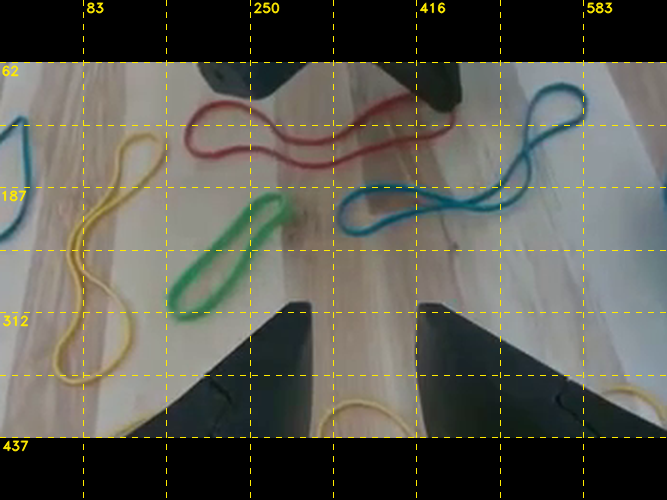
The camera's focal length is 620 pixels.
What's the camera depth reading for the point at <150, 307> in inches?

11.5 in

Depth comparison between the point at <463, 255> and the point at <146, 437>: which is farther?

The point at <463, 255>

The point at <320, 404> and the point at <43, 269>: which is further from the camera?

The point at <43, 269>

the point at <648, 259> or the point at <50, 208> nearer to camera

The point at <648, 259>

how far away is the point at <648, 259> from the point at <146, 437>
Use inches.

10.1 in

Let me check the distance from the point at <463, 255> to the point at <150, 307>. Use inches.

5.8 in

